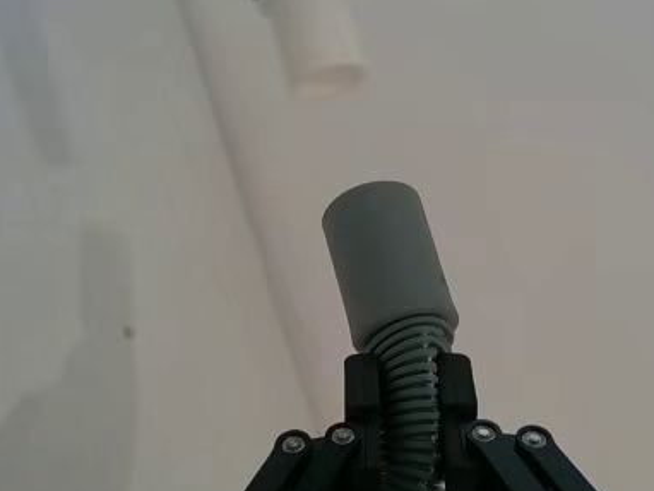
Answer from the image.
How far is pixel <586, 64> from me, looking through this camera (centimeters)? 45.5 cm
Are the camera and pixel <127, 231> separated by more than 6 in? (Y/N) Y
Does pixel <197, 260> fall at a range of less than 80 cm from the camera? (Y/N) Y
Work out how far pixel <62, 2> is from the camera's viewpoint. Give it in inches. 12.2 in
